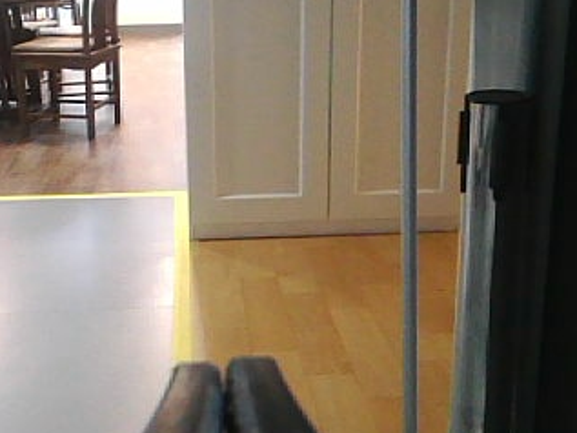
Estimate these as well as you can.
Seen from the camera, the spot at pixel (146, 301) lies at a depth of 2.53m.
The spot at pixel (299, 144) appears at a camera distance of 2.87m.
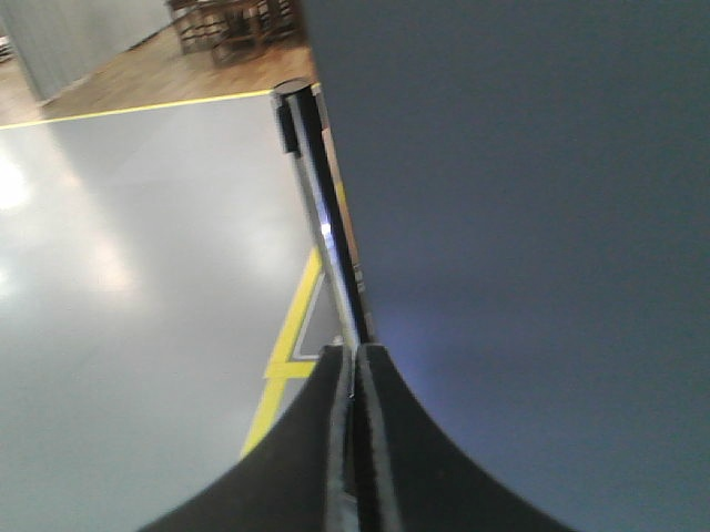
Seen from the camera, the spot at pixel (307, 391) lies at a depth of 0.09m.
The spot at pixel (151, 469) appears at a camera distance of 1.49m.
